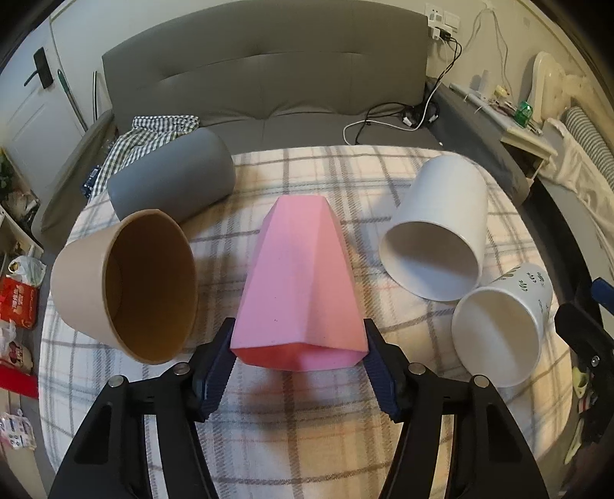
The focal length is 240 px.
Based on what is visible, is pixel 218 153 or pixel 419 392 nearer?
pixel 419 392

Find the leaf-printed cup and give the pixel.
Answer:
(502,326)

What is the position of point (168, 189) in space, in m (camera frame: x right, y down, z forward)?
(-0.096, -0.054, 0.150)

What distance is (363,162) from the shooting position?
23.1 cm

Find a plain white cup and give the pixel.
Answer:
(438, 230)

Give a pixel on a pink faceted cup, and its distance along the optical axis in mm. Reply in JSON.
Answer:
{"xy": [301, 284], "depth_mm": 100}

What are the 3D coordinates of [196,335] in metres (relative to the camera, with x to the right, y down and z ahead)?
(-0.070, 0.049, 0.145)

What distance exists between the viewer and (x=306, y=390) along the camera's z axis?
12.8cm

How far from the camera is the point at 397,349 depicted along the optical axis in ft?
0.290

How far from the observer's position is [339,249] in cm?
11.9

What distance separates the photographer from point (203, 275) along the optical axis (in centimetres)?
16.9

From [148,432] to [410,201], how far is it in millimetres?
234

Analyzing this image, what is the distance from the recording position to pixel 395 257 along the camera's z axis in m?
0.161

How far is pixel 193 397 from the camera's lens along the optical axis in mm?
66

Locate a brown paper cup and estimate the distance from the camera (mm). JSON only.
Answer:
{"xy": [126, 288], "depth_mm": 157}

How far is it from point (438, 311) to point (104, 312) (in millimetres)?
202

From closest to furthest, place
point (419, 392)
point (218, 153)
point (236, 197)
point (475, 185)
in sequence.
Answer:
point (419, 392) < point (475, 185) < point (218, 153) < point (236, 197)

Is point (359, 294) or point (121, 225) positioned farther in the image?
point (359, 294)

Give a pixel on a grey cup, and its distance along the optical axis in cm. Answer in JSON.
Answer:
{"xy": [172, 184], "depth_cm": 15.1}

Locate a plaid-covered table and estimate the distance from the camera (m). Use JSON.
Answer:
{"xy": [307, 441], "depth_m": 0.111}

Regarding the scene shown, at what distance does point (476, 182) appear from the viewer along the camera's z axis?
0.129 m

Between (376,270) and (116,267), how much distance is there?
0.207m

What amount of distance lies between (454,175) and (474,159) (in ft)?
1.873
